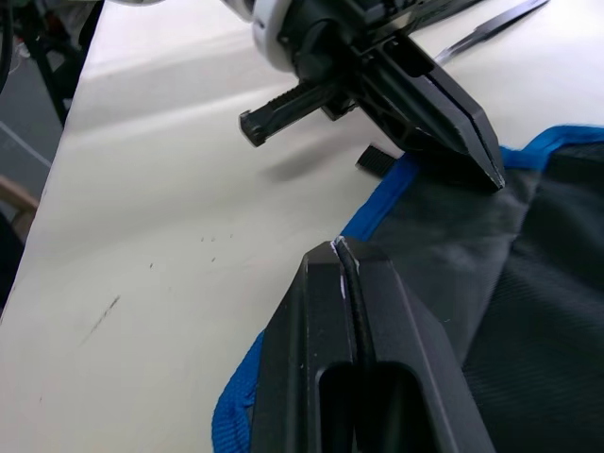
Input: What's the camera's distance to the surface at <377, 107>?
1. 27.3 cm
2. 7.7 cm
3. 14.5 cm
Output: 3.
Input: Which one's further back, the surface at <484, 298> or the surface at <85, 150>?
1. the surface at <85, 150>
2. the surface at <484, 298>
Output: 1.
Input: Could you check if the surface at <444, 108> is closer to the camera than 6.6 cm?
1. Yes
2. No
Output: 2.
Input: Which sits further from the lens, the surface at <421, 319> or the surface at <343, 21>?
1. the surface at <343, 21>
2. the surface at <421, 319>
Output: 1.
